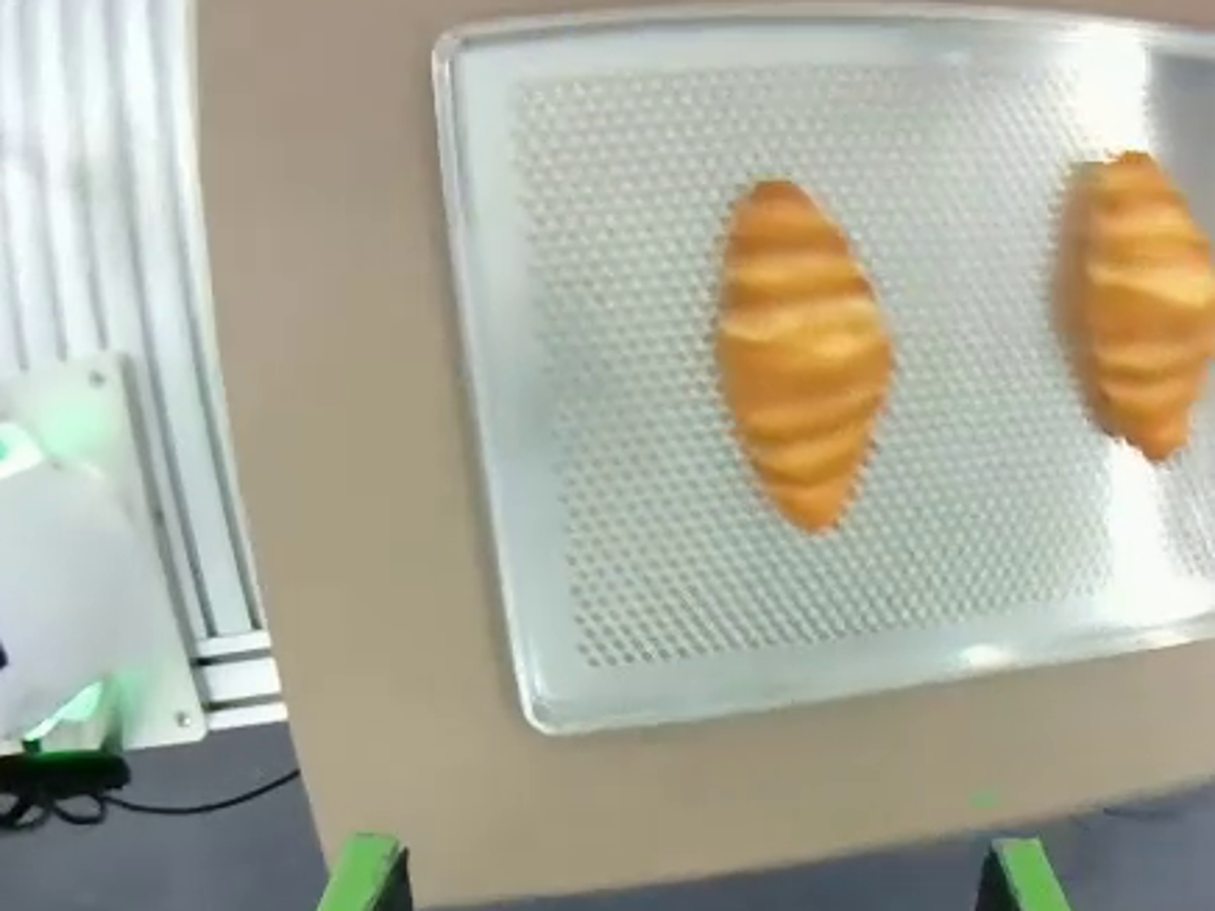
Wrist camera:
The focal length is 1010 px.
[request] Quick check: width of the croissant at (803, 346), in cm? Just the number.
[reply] 7.1
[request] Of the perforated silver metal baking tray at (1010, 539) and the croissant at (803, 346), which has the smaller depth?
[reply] croissant
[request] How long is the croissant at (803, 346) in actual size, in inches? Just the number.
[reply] 5.6
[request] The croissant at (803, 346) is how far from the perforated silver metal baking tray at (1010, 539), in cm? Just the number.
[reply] 15.6
